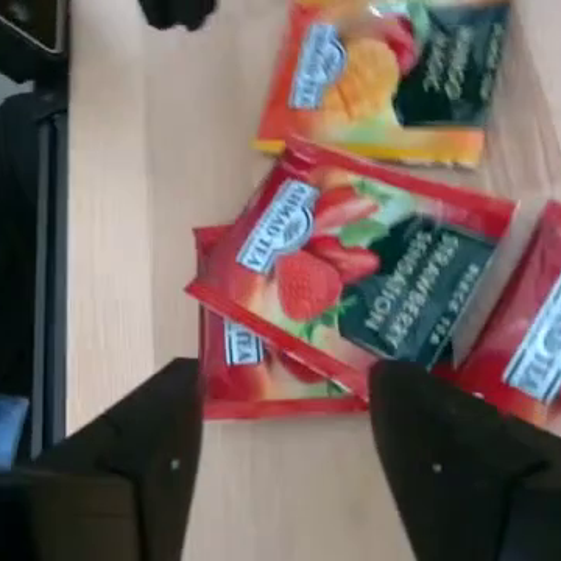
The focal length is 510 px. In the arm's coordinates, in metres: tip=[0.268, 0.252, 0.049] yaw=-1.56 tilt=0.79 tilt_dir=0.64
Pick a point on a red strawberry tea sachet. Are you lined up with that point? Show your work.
Red strawberry tea sachet: pixel (261, 387)
Going straight down, the gripper lands at: (341, 378)
Offset right in the picture ≈ -0.027 m
Offset up in the picture ≈ -0.001 m
Picture right, in the arm's axes = (cos(yaw), sin(yaw)) = (cos(-1.56), sin(-1.56)) = (0.011, -1.000)
Picture up, in the arm's axes = (-sin(yaw), cos(yaw)) = (1.000, 0.011)
Move = offset right × picture right + offset up × picture up = -0.027 × (0.011, -1.000) + (-0.001) × (1.000, 0.011) = (-0.001, 0.027) m
Target = tip + move = (0.268, 0.252) + (-0.001, 0.027) = (0.267, 0.279) m
Length of the move = √((-0.001)² + 0.027²) = 0.027 m
Lined up (within 0.02 m)? 0.027 ≥ 0.02, so no
